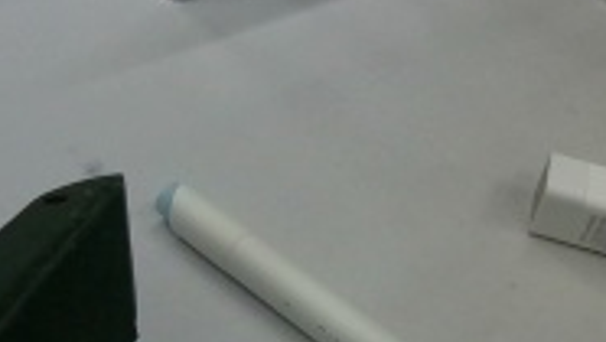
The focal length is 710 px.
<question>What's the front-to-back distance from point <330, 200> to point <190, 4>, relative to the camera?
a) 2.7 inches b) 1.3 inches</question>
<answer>a</answer>
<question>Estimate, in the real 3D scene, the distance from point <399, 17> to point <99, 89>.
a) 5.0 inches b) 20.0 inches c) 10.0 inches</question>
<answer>a</answer>
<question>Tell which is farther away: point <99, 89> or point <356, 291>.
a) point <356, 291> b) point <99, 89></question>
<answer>b</answer>
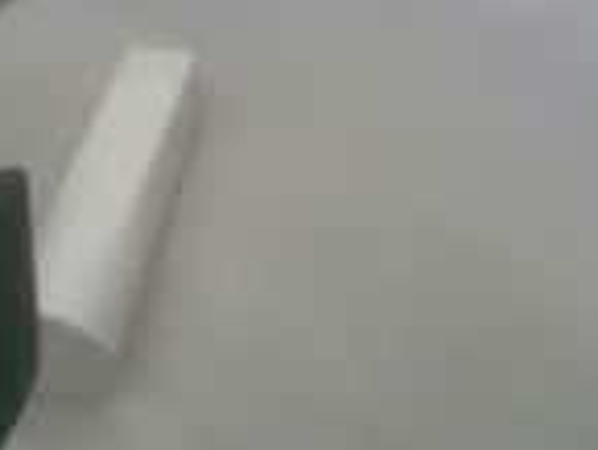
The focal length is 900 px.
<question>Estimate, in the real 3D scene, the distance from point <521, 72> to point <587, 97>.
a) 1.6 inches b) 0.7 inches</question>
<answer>b</answer>
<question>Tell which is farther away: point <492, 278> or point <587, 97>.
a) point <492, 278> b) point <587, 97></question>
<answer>b</answer>
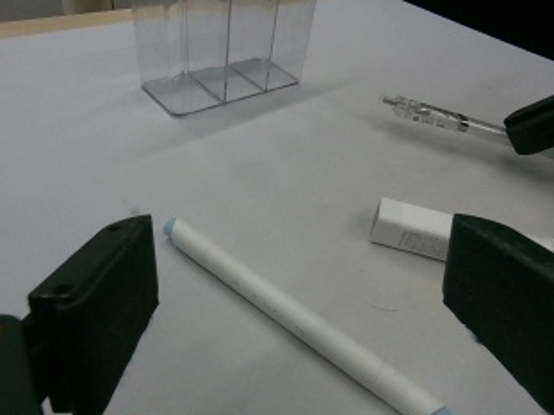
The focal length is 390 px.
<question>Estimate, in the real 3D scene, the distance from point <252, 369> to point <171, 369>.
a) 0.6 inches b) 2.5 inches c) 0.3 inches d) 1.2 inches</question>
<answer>d</answer>
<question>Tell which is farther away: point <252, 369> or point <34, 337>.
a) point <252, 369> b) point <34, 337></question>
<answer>a</answer>
